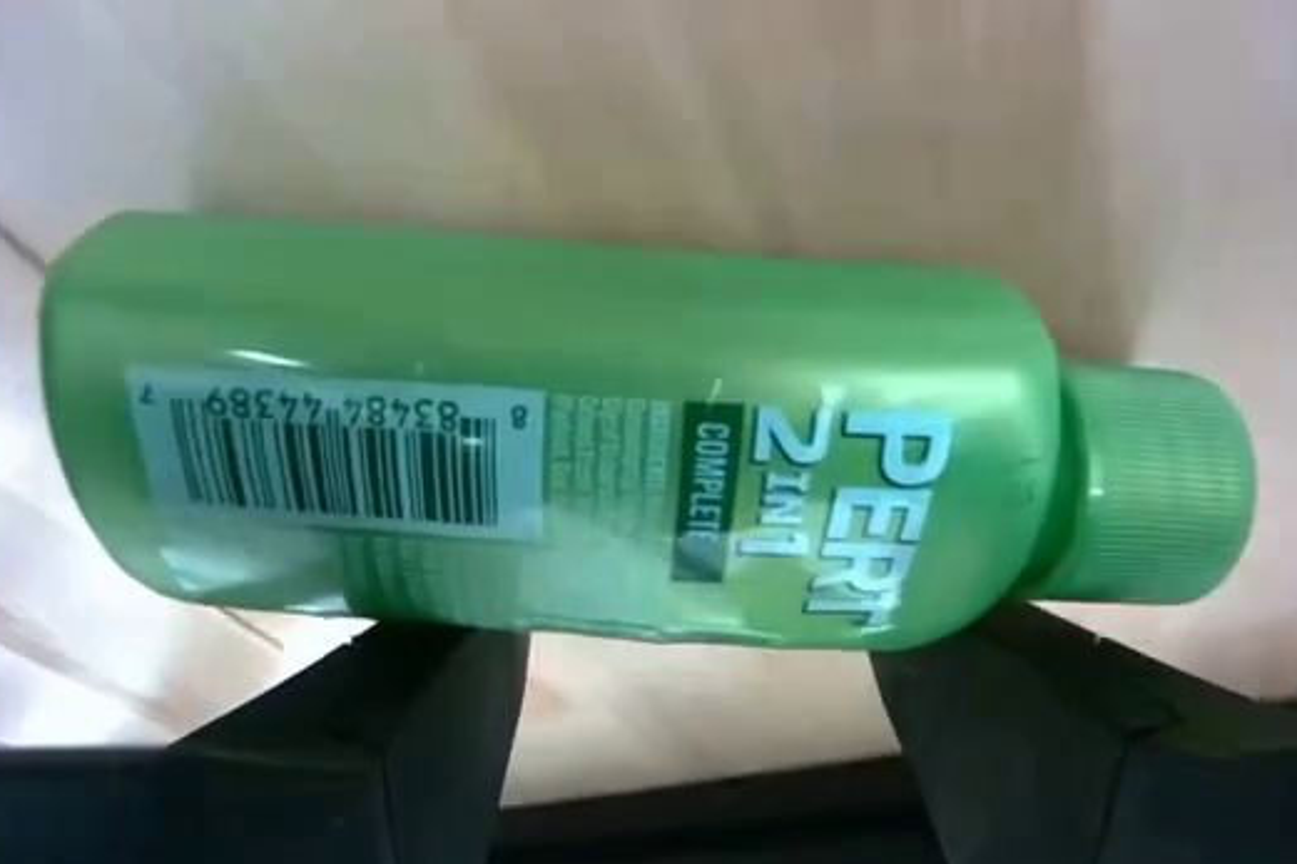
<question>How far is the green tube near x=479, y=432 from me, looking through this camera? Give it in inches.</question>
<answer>about 2.4 in</answer>
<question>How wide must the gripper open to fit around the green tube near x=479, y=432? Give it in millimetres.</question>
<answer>about 32 mm</answer>
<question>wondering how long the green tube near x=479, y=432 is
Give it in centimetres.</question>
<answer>about 9.9 cm</answer>
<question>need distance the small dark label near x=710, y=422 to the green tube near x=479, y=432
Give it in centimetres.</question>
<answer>about 1.7 cm</answer>
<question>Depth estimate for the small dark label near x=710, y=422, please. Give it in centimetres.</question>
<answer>about 6.0 cm</answer>
